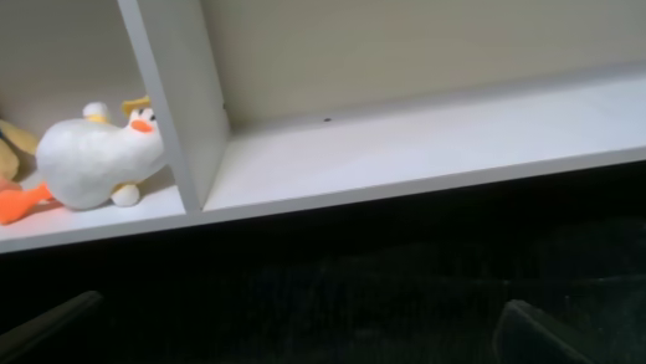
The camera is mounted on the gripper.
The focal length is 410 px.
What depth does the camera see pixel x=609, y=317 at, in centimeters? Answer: 28.7
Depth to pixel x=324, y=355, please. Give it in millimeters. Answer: 291
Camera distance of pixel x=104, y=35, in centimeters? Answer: 40.1
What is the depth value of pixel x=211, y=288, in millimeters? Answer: 369
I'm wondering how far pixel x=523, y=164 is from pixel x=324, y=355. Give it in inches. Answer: 8.1
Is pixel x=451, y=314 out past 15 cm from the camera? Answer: Yes.
